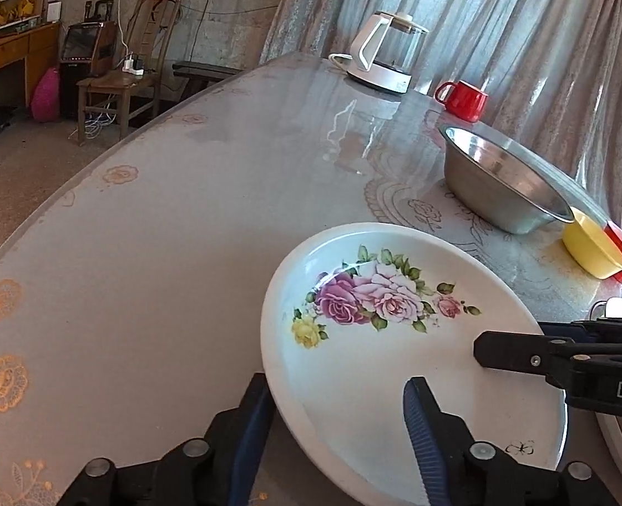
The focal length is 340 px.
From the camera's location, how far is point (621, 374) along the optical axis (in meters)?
0.069

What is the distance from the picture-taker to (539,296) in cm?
24.0

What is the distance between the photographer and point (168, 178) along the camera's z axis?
0.715 ft

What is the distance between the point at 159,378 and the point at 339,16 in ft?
6.616

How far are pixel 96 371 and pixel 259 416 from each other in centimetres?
7.5

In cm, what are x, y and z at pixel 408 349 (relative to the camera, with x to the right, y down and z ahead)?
(4.7, 4.6, 15.5)

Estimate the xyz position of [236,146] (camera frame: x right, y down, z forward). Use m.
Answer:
(-0.064, -0.090, 0.274)

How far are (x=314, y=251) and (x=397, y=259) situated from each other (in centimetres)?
5.5

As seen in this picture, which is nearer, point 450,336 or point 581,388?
point 581,388

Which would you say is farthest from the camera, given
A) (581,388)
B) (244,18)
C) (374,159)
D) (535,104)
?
(244,18)

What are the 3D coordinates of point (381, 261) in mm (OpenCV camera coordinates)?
(38, 4, 181)

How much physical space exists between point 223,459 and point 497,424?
127 mm

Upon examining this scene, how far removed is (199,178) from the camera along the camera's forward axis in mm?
227

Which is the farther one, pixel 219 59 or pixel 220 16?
pixel 219 59

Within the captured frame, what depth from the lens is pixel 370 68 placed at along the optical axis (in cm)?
60.6

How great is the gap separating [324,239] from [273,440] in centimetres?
9.1

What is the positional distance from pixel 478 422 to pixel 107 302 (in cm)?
18.0

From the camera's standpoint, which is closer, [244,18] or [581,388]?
[581,388]

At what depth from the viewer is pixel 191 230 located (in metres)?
0.186

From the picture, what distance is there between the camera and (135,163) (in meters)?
0.224

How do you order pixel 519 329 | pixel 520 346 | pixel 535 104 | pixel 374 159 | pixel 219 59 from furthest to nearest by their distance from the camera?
pixel 219 59 > pixel 535 104 > pixel 374 159 > pixel 519 329 > pixel 520 346

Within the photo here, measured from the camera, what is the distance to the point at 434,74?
1643mm

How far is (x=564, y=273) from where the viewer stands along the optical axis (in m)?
0.292
